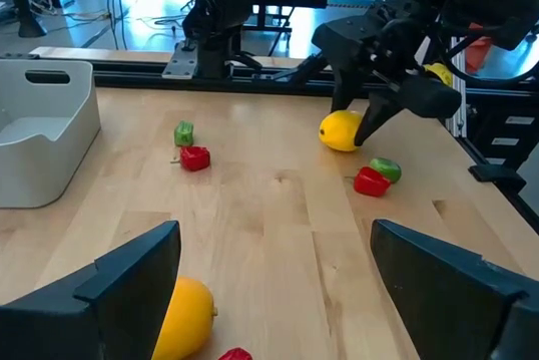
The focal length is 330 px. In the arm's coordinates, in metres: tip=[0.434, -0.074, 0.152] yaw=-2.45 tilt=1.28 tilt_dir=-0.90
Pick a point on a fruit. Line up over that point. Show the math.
Fruit: at (341, 130)
Where the gripper would land: below the picture
Error right in the picture ≈ 0.115 m
Error up in the picture ≈ 0.284 m
Picture right, in the arm's axes = (cos(yaw), sin(yaw)) = (cos(-2.45), sin(-2.45)) = (-0.770, -0.638)
Picture up, in the arm's axes = (-sin(yaw), cos(yaw)) = (0.638, -0.770)
Move = error right × picture right + error up × picture up = 0.115 × (-0.770, -0.638) + 0.284 × (0.638, -0.770) = (0.093, -0.292) m
Target = tip + move = (0.434, -0.074) + (0.093, -0.292) = (0.527, -0.366) m
Distance to move = √(0.093² + (-0.292)²) = 0.306 m
Already lined up (within 0.02 m)? 0.306 ≥ 0.02, so no
